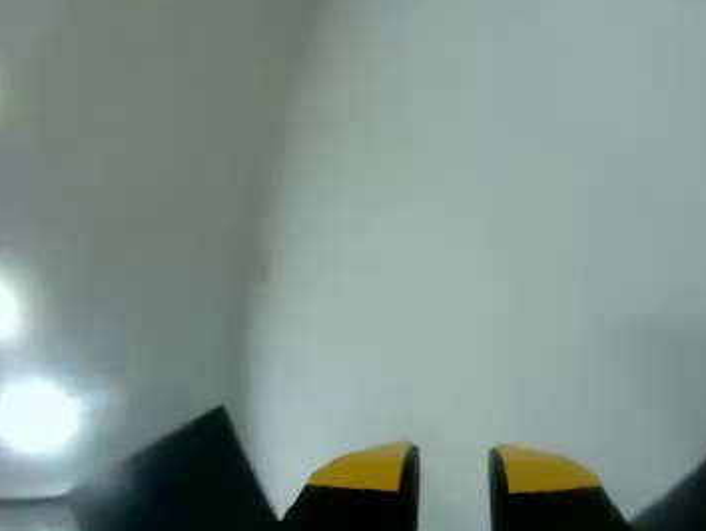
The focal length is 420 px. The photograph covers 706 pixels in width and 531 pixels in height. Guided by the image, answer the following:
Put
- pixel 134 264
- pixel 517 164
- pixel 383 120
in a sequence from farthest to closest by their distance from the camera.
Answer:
pixel 134 264 > pixel 383 120 > pixel 517 164

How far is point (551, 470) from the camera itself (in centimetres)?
8.7

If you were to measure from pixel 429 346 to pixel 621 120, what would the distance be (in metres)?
0.637

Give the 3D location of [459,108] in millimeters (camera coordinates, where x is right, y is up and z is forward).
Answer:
(211, 326, 807)

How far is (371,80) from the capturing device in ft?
3.483

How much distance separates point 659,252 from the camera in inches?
19.20

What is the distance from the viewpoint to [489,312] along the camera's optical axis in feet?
2.573

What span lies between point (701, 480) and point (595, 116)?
565mm

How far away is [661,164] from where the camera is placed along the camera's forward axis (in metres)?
0.470

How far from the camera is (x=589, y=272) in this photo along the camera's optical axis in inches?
23.35

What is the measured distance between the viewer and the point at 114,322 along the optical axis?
144.1cm

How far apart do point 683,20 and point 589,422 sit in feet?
2.233

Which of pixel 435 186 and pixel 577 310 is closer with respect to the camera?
pixel 577 310

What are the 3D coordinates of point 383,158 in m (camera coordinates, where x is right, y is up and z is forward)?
(0.073, 0.268, 1.037)

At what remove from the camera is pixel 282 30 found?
52.95 inches

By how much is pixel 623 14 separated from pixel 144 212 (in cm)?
148.0

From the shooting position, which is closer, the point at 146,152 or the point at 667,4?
the point at 667,4

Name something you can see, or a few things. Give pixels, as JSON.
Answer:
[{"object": "dark panel", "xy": [174, 500]}]
